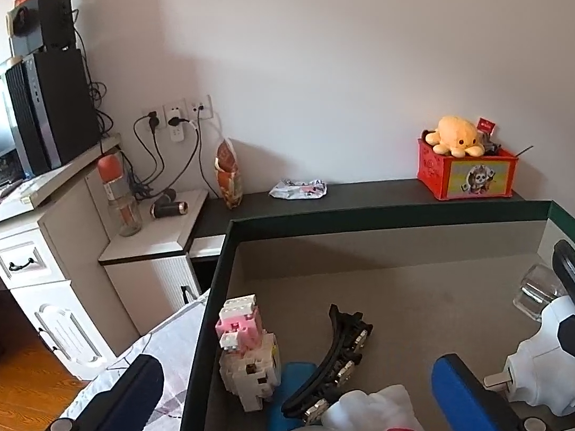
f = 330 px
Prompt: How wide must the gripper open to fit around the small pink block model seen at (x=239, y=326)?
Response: about 0.9 in

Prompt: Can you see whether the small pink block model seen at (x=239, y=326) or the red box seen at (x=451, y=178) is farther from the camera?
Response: the red box

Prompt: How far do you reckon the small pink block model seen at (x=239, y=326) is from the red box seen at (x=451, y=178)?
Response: about 40.0 in

